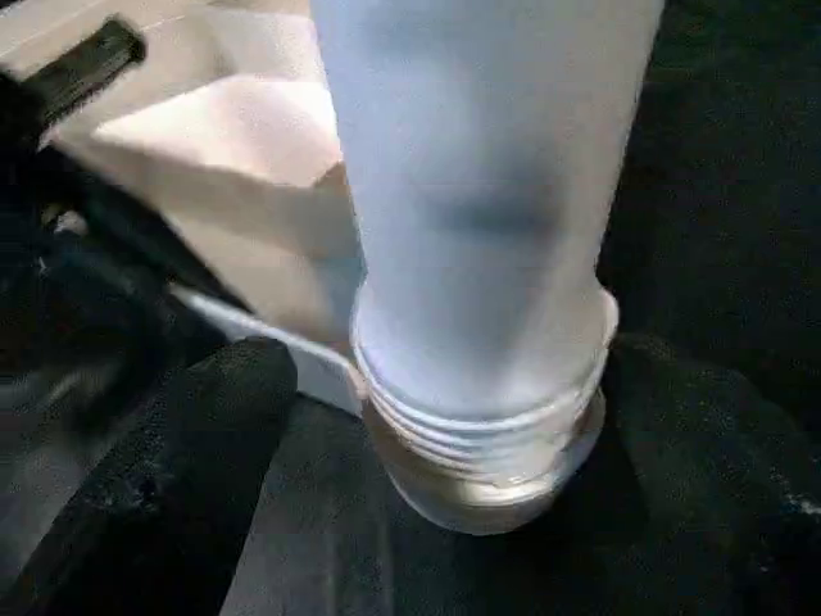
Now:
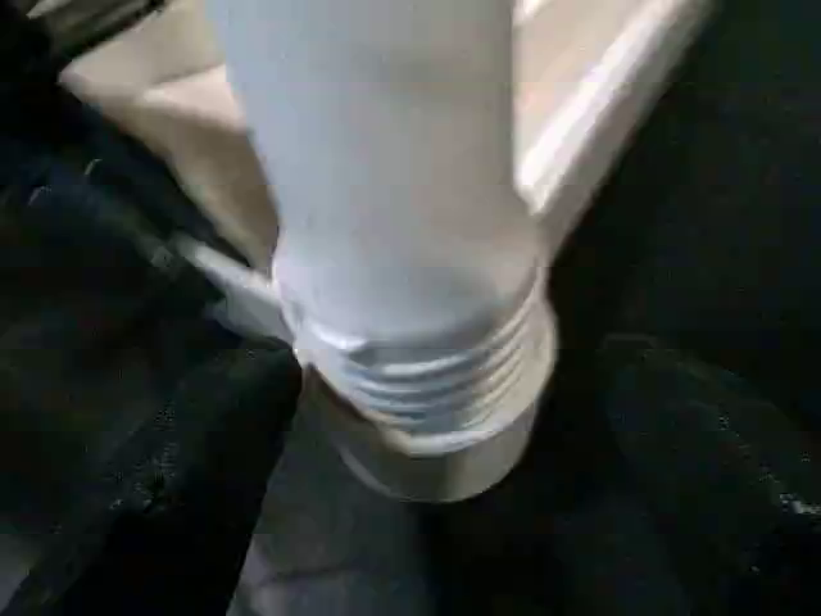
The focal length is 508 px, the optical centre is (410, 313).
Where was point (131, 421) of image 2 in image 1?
[20, 528]
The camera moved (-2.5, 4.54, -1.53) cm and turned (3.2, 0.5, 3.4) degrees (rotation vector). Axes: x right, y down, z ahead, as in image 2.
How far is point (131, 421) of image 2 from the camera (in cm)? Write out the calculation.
Same point in image 1: (20, 528)
Lens distortion: small
Corrected for the turn = (20, 528) rotated by (-3.2, -0.5, -3.4) degrees = (17, 588)
Shift in y = 588 - 421 = 167 px
Pixels from centre = 588 - 313 = 275 px
Depth = (focal length * move down - pixels from centre * move ahead) / shift = (508 * 4.54 - 275 * (-1.53)) / 167 = (2306.32 - (-420.75)) / 167 = 2727.07 / 167 = 16.3 cm
